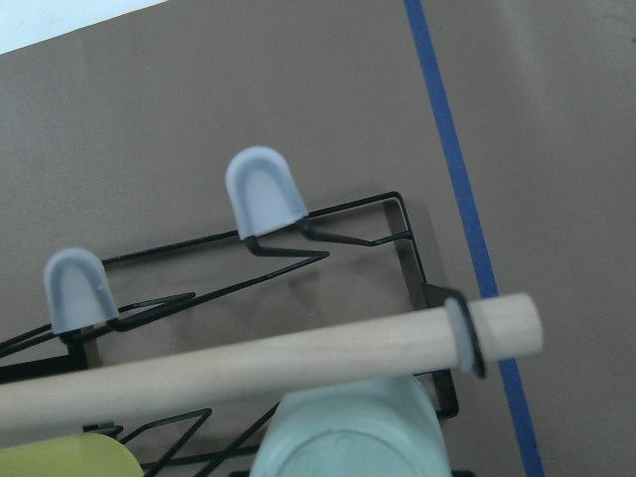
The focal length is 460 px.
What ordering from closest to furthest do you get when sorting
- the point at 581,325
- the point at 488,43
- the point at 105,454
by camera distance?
the point at 105,454, the point at 581,325, the point at 488,43

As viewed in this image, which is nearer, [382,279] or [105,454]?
[105,454]

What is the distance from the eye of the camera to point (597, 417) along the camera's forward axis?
10.13 inches

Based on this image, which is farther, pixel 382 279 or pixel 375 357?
pixel 382 279

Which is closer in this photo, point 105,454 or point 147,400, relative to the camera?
point 147,400

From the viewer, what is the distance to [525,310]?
0.330 ft

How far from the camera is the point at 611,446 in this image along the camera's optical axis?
0.255 m

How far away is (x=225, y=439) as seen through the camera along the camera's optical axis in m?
0.288

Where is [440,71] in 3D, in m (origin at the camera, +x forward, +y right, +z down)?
(0.290, 0.077, -0.106)

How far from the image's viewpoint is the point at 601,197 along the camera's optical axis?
268 mm

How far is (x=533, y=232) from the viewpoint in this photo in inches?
10.71

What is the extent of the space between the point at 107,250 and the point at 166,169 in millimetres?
69

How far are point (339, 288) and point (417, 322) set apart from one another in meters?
0.181

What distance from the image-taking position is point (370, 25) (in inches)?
11.81

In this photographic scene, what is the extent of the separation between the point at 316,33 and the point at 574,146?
0.579ft

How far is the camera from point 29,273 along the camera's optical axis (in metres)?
0.322

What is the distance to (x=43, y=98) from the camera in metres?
0.335

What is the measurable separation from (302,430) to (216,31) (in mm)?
280

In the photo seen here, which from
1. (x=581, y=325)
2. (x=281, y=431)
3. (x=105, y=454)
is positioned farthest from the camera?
(x=581, y=325)

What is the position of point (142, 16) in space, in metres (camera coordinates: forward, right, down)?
(0.328, -0.125, -0.160)

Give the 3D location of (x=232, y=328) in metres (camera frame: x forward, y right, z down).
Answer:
(0.294, -0.055, 0.056)

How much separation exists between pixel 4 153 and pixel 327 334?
335 mm

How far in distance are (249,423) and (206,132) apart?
0.628ft
